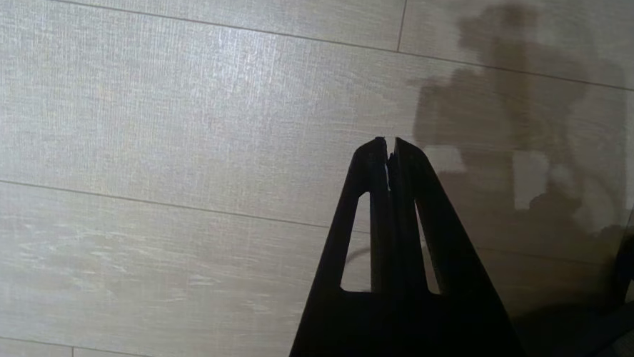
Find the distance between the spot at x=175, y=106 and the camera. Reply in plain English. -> Depth: 0.492 metres.
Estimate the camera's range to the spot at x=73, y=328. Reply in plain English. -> Roughly 0.571 metres from the viewpoint.
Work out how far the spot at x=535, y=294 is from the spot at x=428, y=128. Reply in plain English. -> It comes to 0.235 metres.
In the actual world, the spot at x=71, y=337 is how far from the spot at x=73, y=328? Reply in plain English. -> Estimated: 0.013 metres.
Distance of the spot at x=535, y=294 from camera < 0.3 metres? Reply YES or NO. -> NO
